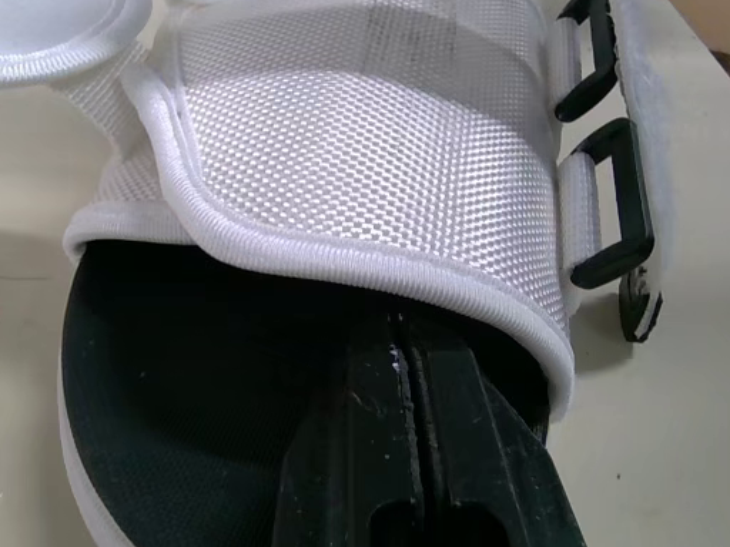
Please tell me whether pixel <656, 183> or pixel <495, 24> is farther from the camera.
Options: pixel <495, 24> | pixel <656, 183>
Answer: pixel <495, 24>
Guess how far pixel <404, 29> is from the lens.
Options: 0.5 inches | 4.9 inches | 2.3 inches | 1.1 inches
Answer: 4.9 inches
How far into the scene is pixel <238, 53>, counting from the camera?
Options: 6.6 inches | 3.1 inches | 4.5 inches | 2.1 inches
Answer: 4.5 inches
